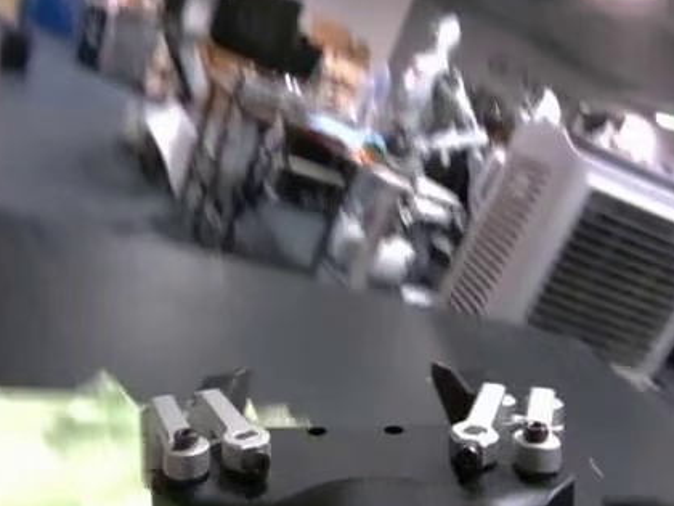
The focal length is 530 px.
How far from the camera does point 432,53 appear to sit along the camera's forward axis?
2.826 meters

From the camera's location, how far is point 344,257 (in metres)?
3.075

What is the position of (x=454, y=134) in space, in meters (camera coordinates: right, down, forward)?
(0.631, -0.637, 2.851)

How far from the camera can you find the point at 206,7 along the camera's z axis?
2759mm

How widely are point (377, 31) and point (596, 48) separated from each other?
2.561 meters

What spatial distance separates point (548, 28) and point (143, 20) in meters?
4.465

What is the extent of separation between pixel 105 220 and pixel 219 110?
4.843ft

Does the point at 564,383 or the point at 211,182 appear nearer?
the point at 564,383

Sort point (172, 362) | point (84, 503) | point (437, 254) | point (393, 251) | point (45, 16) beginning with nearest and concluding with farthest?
point (84, 503), point (172, 362), point (393, 251), point (437, 254), point (45, 16)

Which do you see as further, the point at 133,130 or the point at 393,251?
the point at 133,130

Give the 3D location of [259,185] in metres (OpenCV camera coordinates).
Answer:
(-0.531, -0.457, 3.580)

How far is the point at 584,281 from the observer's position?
1361mm

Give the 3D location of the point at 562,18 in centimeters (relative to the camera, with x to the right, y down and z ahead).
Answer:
(255.7, -265.6, 602.0)

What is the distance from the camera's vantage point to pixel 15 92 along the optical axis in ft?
12.480

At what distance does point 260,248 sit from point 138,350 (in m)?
2.519

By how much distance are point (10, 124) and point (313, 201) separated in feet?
6.956

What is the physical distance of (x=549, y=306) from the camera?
4.542ft

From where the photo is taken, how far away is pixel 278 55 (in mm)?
2136

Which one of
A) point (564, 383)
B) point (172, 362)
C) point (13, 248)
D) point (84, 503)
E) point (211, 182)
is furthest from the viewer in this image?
point (211, 182)

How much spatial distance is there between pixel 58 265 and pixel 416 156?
7.942 ft

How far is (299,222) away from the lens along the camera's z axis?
363.1 cm

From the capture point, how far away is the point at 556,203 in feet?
4.337

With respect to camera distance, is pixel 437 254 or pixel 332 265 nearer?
pixel 332 265
